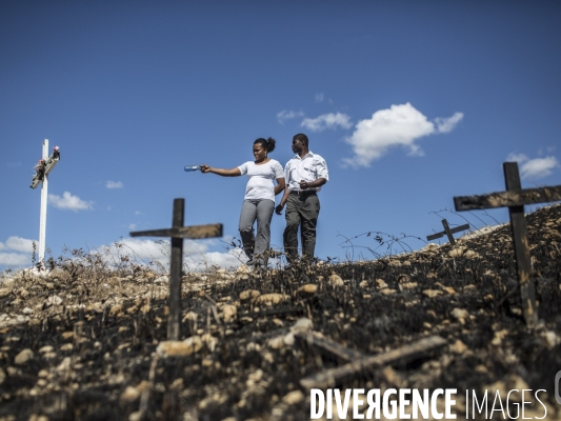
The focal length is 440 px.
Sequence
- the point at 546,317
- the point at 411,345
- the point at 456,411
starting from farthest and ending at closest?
1. the point at 546,317
2. the point at 411,345
3. the point at 456,411

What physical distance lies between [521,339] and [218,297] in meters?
2.73

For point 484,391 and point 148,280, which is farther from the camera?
point 148,280

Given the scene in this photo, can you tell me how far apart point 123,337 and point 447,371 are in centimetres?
236

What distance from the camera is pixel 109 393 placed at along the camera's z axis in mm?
2350

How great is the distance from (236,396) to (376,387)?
2.33ft

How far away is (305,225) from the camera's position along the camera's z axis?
655 centimetres

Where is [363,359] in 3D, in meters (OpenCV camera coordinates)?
(0.45, 0.81, 2.37)

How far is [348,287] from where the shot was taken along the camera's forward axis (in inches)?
174

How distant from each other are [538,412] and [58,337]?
344 cm

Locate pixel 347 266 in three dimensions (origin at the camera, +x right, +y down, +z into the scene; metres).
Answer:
(0.90, 0.76, 5.90)

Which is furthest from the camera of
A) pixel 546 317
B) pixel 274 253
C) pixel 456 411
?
pixel 274 253

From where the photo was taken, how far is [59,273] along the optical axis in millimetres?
6926

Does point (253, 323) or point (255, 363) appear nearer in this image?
point (255, 363)

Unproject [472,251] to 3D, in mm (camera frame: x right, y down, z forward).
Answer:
(2961, 628, 6843)

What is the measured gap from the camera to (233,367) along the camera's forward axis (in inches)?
100

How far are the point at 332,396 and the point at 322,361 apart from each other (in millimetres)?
409

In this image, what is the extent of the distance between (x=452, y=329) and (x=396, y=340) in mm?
462

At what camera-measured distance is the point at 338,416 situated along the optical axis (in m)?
2.04

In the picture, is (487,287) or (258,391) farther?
(487,287)

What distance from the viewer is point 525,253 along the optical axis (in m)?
3.30

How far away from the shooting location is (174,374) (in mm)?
2490

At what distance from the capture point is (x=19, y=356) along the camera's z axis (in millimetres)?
3049
